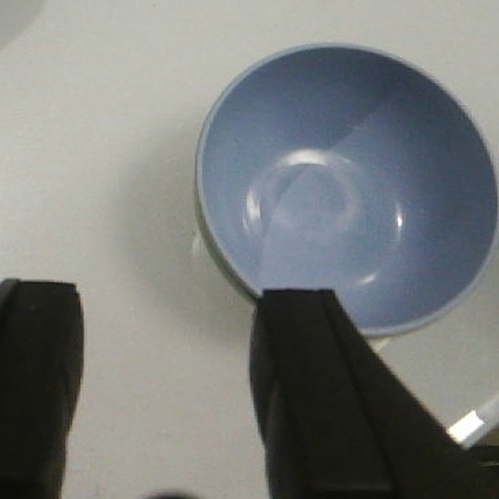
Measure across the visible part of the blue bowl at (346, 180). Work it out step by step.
Real size ≈ 13.2 cm
Edges: (202, 134), (495, 236)
Size in the image = sqrt((495 - 202)^2 + (236 - 134)^2) = 310 px
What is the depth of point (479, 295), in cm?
34.2
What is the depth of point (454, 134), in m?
0.310
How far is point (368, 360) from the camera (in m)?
0.093
